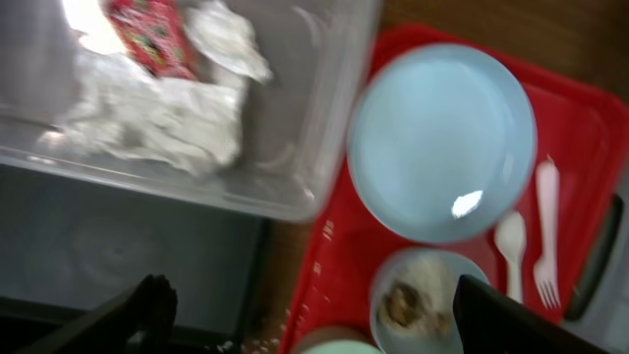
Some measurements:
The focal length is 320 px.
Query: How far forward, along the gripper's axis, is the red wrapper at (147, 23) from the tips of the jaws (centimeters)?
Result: Roughly 20.0 centimeters ahead of the tips.
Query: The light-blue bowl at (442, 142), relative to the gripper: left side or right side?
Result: Right, I think.
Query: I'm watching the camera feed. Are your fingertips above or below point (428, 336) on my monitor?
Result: In the 2D image, the fingertips are above point (428, 336).
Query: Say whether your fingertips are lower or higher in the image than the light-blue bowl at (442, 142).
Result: The fingertips are lower in the image.
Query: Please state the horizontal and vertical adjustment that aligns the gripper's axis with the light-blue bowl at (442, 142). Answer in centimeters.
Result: Move the gripper 12.7 centimeters right and 3.5 centimeters down.
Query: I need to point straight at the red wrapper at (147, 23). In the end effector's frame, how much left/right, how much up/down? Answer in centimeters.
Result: Aligning the claw with the red wrapper at (147, 23) in the gripper's frame takes 12.9 centimeters left and 7.2 centimeters up.
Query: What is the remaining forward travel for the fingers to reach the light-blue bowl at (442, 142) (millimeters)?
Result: 229 millimeters or so.
